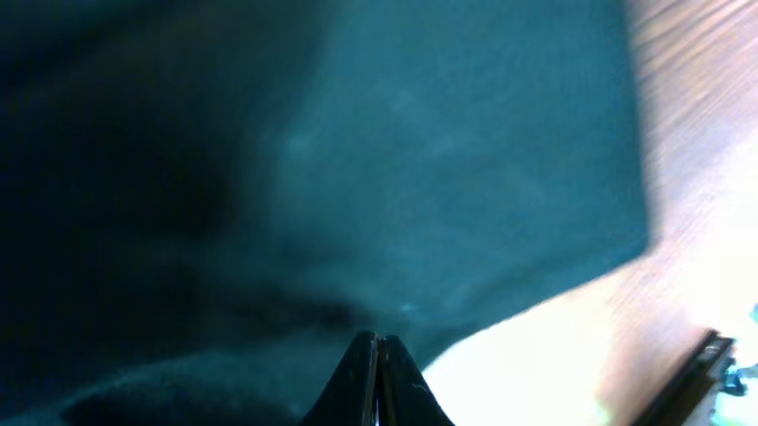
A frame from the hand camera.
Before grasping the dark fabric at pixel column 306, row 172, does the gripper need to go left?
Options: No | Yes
Yes
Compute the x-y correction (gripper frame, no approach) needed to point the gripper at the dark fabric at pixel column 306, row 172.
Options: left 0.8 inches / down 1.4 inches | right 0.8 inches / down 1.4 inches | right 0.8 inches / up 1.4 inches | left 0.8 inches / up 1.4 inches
left 0.8 inches / up 1.4 inches
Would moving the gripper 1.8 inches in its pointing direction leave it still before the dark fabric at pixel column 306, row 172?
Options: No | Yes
No
